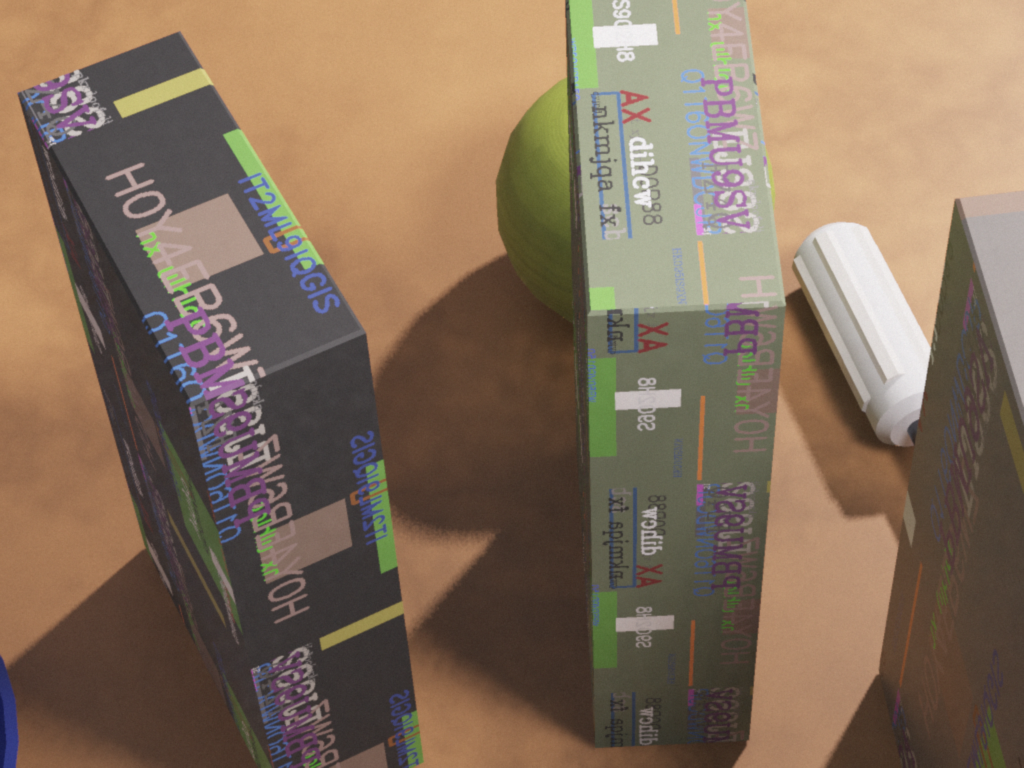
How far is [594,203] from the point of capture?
50.9cm

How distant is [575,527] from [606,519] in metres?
0.13

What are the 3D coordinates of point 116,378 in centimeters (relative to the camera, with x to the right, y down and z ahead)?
(-9.2, -0.1, 57.7)

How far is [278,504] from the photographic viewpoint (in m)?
0.52

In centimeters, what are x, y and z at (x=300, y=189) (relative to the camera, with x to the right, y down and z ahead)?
(-6.4, -5.9, 75.2)

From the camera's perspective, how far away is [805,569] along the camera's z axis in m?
0.67

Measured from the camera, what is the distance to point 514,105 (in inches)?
30.30

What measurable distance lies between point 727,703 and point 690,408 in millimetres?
126

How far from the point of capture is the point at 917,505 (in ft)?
1.87

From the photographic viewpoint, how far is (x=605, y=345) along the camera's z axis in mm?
500

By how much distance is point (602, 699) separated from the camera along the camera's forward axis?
61.4 cm

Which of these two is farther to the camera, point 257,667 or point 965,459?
point 257,667

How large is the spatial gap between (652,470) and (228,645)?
0.12 meters

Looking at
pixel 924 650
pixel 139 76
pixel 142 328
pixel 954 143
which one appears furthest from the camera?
pixel 954 143

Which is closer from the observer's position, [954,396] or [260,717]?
[954,396]

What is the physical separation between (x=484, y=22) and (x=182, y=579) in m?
0.25

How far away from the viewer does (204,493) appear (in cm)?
51.3

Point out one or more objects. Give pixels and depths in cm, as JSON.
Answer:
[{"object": "box", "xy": [671, 361], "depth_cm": 50.5}]
